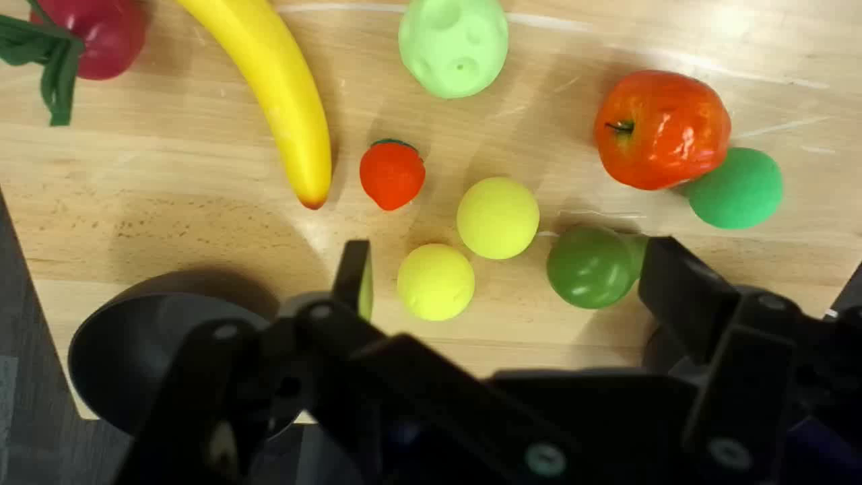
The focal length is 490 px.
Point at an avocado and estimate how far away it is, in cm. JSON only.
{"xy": [592, 269], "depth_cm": 37.0}
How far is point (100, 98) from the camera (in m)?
0.328
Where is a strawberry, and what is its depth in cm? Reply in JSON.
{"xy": [392, 174], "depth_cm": 32.0}
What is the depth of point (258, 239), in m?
0.376
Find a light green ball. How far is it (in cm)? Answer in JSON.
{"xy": [452, 48], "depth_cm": 28.1}
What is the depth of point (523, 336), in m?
0.441
